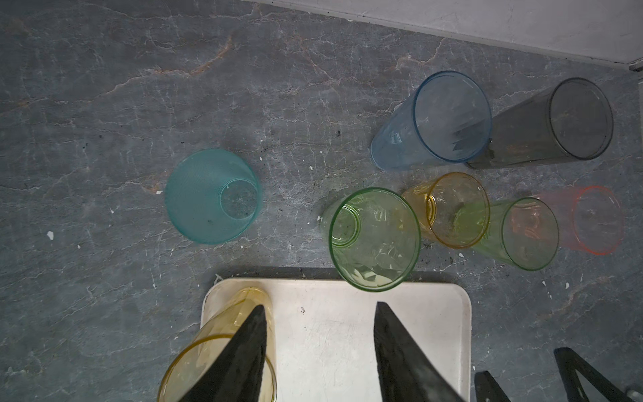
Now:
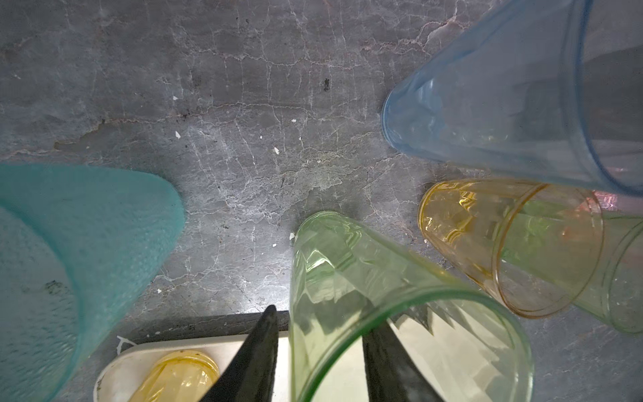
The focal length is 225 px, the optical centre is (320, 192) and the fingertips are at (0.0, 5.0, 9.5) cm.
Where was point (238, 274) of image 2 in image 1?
[286, 240]
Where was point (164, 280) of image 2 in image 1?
[245, 240]
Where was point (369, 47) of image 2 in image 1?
[361, 114]
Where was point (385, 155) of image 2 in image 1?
[374, 172]
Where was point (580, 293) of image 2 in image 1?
[481, 238]
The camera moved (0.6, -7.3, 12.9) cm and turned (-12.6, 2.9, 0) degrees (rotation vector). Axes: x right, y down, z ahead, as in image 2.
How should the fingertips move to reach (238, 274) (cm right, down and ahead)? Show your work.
In image 1: (286, 240)
Lens distortion: small
With the camera's turn undone = (286, 240) rotated by (12.6, -2.9, 0) degrees = (275, 190)
Parallax in y = 190 − 274 = -84 px
Pixels from centre = 190 − 192 = -2 px
Depth = (focal length × move down − pixels from centre × move ahead) ÷ parallax = (225 × (-7.3) − (-2) × 12.9) ÷ (-84) = (-1642.5 − (-25.8)) ÷ (-84) = -1616.7 ÷ (-84) = 19.2 cm
Right of the camera ≈ -7.0 cm
Down from the camera ≈ 6.5 cm
Offset = (right, down, depth) − fingertips = (-7.0, 6.5, 19.2) − (0.0, 5.0, 9.5) = (-7.0, 1.5, 9.7) cm
Between the fingers? no
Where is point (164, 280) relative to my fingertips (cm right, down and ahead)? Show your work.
In image 1: (245, 240)
Lens distortion: small
With the camera's turn undone = (245, 240) rotated by (12.6, -2.9, 0) degrees = (234, 190)
Parallax in y = 190 − 280 = -90 px
Pixels from centre = 190 − 192 = -2 px
Depth = (focal length × move down − pixels from centre × move ahead) ÷ parallax = (225 × (-7.3) − (-2) × 12.9) ÷ (-90) = (-1642.5 − (-25.8)) ÷ (-90) = -1616.7 ÷ (-90) = 18.0 cm
Right of the camera ≈ -12.5 cm
Down from the camera ≈ 6.6 cm
Offset = (right, down, depth) − fingertips = (-12.5, 6.6, 18.0) − (0.0, 5.0, 9.5) = (-12.5, 1.6, 8.5) cm
Between the fingers? no
